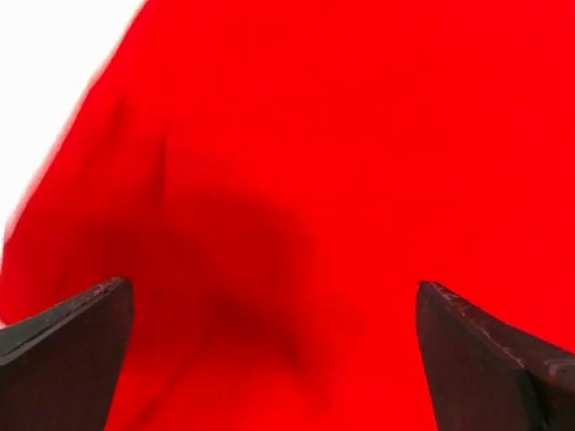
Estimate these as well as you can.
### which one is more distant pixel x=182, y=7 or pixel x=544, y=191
pixel x=544, y=191

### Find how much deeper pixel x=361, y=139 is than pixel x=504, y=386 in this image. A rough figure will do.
about 156 mm

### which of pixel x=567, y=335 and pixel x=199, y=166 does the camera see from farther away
pixel x=567, y=335

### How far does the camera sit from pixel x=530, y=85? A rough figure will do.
about 245 mm

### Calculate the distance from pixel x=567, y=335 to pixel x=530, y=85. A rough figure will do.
about 140 mm

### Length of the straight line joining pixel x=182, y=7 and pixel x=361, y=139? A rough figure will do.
about 98 mm

